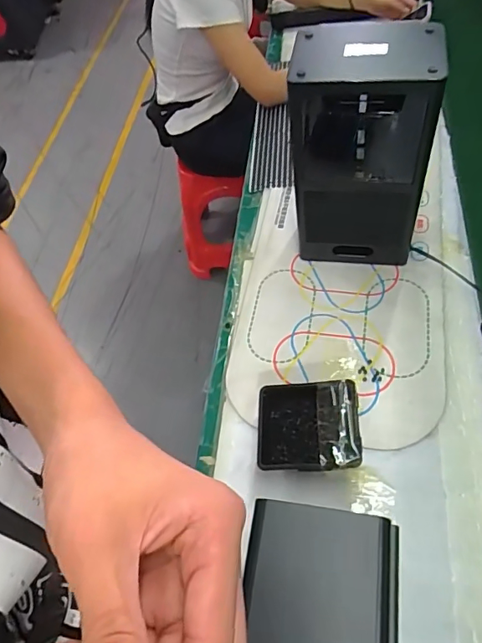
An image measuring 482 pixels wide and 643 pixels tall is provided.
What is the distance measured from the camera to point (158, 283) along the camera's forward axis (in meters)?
2.09

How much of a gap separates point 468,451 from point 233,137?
99.6cm

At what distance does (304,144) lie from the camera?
2.331ft

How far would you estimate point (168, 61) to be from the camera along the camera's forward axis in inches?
48.33

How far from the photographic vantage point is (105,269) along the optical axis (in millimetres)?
2143

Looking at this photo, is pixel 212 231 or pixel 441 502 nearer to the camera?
pixel 441 502

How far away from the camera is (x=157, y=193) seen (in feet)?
6.79

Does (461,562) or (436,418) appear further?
(436,418)

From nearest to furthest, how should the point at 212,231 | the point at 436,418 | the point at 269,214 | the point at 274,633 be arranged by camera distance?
the point at 274,633
the point at 436,418
the point at 269,214
the point at 212,231

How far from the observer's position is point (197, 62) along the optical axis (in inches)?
47.09

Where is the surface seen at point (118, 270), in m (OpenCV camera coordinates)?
(-0.544, -0.228, 2.126)

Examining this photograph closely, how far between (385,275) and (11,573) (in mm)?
719

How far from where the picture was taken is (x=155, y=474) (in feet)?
0.65

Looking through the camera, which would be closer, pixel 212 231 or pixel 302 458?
pixel 302 458

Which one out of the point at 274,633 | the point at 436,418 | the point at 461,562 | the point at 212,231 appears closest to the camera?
the point at 274,633

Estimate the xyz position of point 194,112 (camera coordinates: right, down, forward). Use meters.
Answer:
(-0.125, -0.568, 1.273)

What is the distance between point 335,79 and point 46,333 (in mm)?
487

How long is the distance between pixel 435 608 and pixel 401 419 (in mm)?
232

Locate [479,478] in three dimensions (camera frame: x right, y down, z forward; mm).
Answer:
(318, 209, 631)

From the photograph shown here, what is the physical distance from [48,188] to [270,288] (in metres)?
1.80

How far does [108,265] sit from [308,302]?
149.9 cm

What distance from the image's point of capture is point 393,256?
82.0 cm

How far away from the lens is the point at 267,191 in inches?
39.16
